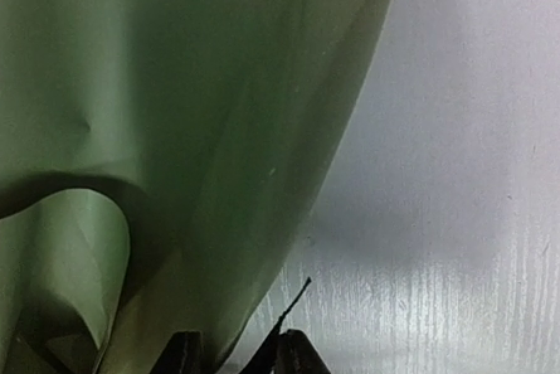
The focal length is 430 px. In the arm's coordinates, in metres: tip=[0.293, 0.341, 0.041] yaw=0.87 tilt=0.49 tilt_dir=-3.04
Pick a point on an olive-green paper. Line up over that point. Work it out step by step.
Olive-green paper: at (134, 56)
Going straight down, the gripper lands at: (292, 272)
Gap right in the image ≈ -0.041 m
Gap up in the image ≈ 0.069 m
Image right, in the arm's axes = (cos(yaw), sin(yaw)) = (cos(0.87), sin(0.87)) = (0.645, 0.764)
Image up, in the arm's axes = (-sin(yaw), cos(yaw)) = (-0.764, 0.645)
Move = gap right · image right + gap up · image up = -0.041 · (0.645, 0.764) + 0.069 · (-0.764, 0.645) = (-0.079, 0.013) m
Goal = tip + move = (0.293, 0.341) + (-0.079, 0.013) = (0.214, 0.354) m
Distance to move = √((-0.079)² + 0.013²) = 0.080 m
Lined up already (within 0.02 m)? 0.080 ≥ 0.02, so no
